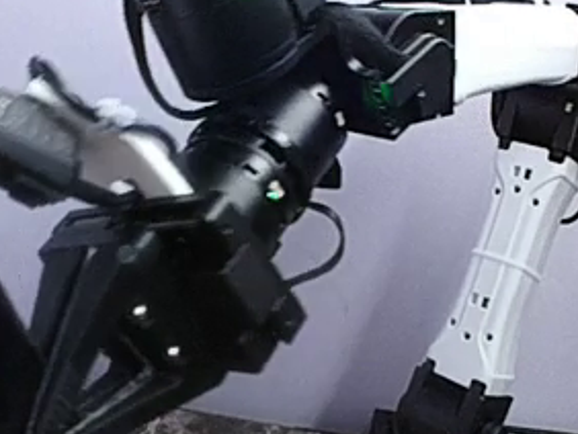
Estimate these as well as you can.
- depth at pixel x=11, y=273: 31.5 inches
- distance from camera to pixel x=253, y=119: 11.2 inches
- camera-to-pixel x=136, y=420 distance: 9.0 inches
